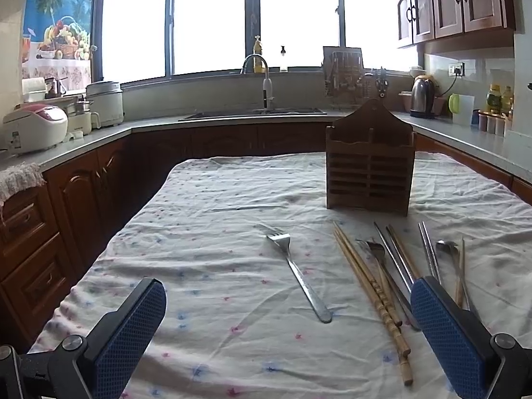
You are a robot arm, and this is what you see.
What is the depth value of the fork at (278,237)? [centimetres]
40.4 centimetres
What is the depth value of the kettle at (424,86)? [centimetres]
157.1 centimetres
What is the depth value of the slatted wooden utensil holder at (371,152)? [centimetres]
45.5 centimetres
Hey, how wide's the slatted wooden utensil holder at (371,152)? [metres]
0.141 metres
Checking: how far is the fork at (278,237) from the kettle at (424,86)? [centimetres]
158.9 centimetres
